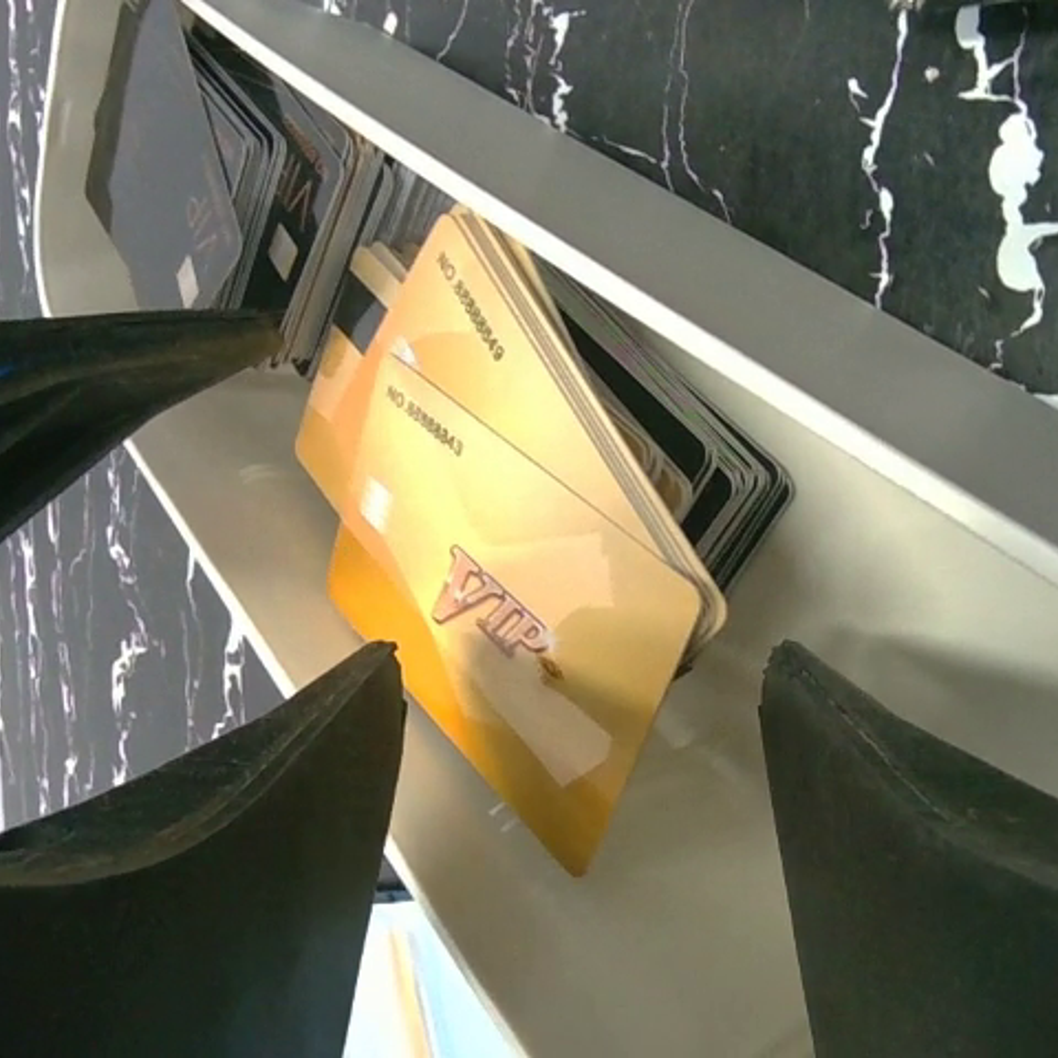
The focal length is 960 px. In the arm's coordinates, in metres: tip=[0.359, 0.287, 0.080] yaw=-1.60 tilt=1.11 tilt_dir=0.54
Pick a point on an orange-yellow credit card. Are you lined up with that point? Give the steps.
Orange-yellow credit card: at (534, 611)
Going straight down, the gripper lands at: (546, 651)
Offset right in the image ~ -0.002 m
Offset up in the image ~ 0.006 m
Image right, in the arm's axes = (cos(yaw), sin(yaw)) = (cos(-1.60), sin(-1.60)) = (-0.029, -1.000)
Image up, in the arm's axes = (-sin(yaw), cos(yaw)) = (1.000, -0.029)
Move = offset right * image right + offset up * image up = -0.002 * (-0.029, -1.000) + 0.006 * (1.000, -0.029) = (0.006, 0.002) m
Target = tip + move = (0.359, 0.287) + (0.006, 0.002) = (0.365, 0.289) m
Length of the move = sqrt(0.006**2 + 0.002**2) = 0.006 m
Lined up (within 0.02 m)? 0.006 < 0.02, so yes
